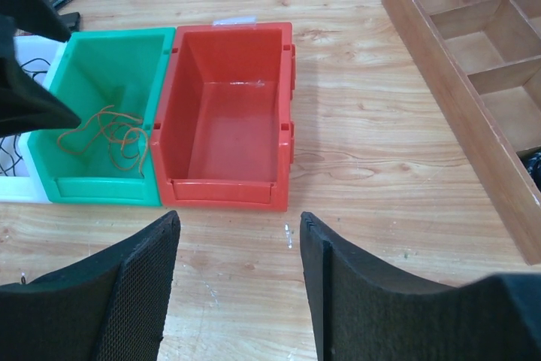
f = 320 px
Query: Suppose a toy car drives from the green bin at (113,63) straight to the photo's right side. Does it have to cross the middle of the photo?
(1) no
(2) yes
Result: (2)
Query: A person stands in front of the camera, facing it. Which of their hands, right or left, is farther from the green bin at (113,63)?
(1) right
(2) left
Result: (2)
